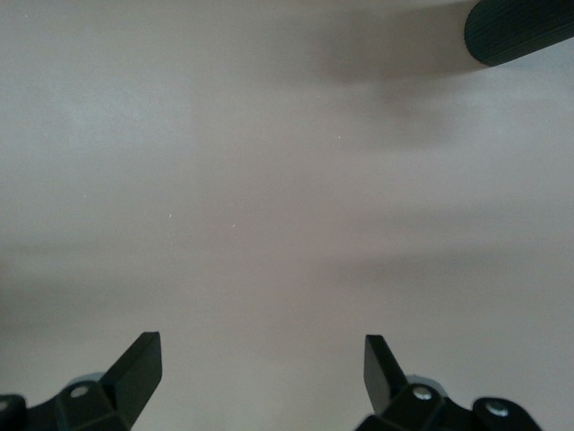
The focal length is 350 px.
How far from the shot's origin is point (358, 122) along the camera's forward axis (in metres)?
0.519

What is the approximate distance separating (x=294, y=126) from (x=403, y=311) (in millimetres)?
349

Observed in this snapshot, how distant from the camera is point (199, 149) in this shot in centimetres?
51.9

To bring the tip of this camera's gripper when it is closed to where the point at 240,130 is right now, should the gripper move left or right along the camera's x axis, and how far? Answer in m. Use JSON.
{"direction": "left", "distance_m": 0.061}

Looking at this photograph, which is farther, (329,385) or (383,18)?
(329,385)

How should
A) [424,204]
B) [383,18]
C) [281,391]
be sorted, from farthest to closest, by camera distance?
1. [281,391]
2. [424,204]
3. [383,18]

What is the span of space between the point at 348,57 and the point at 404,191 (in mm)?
217

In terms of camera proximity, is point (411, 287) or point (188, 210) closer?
point (188, 210)

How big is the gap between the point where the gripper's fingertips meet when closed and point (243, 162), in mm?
392

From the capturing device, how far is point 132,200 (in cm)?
52.9

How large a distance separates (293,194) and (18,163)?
1.361 feet

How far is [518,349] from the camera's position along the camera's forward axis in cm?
59.6

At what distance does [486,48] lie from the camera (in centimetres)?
47.0

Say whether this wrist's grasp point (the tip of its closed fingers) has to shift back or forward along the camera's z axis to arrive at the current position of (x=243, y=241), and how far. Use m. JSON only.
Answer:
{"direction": "forward", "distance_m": 0.383}

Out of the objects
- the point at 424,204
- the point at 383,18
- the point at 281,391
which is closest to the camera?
the point at 383,18

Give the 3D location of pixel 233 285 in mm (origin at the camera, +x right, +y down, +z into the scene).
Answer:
(-90, 110, 559)

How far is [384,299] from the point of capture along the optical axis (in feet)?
1.876

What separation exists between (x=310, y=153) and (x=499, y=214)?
31.8 centimetres

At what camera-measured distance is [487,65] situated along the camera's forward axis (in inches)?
19.88

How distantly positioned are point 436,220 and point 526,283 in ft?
0.639

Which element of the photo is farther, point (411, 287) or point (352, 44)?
point (411, 287)

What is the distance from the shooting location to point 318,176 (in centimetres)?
53.2

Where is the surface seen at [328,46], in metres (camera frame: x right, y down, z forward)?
(0.057, -0.246, 0.498)

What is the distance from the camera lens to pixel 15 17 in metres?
0.479

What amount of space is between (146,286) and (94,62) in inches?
13.50

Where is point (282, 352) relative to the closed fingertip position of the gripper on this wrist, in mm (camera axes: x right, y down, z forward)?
(0, 169, 420)

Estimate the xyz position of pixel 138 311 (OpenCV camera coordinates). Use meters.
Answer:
(-0.246, 0.153, 0.563)
